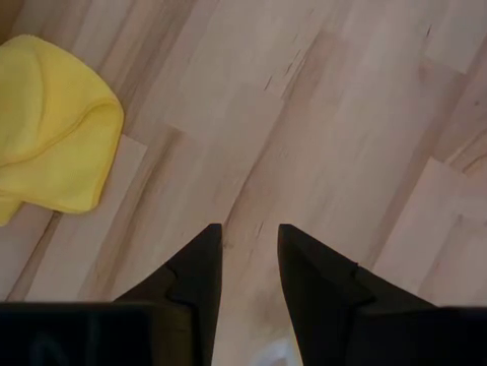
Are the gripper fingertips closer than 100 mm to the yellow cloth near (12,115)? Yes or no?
no

